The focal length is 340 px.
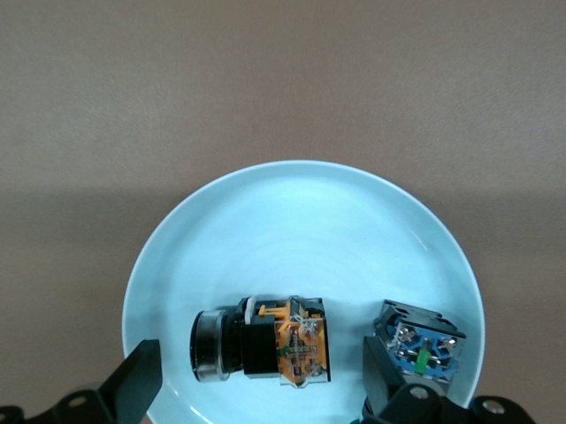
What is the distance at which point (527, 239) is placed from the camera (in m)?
0.182

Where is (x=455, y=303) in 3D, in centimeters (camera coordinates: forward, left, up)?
(17.9, -8.9, -4.6)

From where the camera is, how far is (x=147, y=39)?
0.585 feet

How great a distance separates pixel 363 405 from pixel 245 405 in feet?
0.223

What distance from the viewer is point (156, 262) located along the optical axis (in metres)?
0.181

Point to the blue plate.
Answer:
(292, 212)

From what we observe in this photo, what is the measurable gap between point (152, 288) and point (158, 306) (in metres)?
0.012

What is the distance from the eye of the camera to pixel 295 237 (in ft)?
0.607

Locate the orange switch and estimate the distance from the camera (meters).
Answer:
[266, 350], 0.163 meters

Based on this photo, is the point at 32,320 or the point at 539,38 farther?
the point at 32,320

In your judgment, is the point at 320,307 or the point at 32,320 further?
the point at 32,320

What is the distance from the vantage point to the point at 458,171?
7.04 inches

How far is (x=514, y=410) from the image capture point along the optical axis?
0.307 ft

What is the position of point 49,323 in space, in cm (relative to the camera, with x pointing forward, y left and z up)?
(20.2, 14.1, -6.4)

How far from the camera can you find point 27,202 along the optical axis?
7.60 inches

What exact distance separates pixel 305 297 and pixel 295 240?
0.106 feet

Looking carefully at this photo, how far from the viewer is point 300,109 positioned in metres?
0.179

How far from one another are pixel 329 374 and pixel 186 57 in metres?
0.176
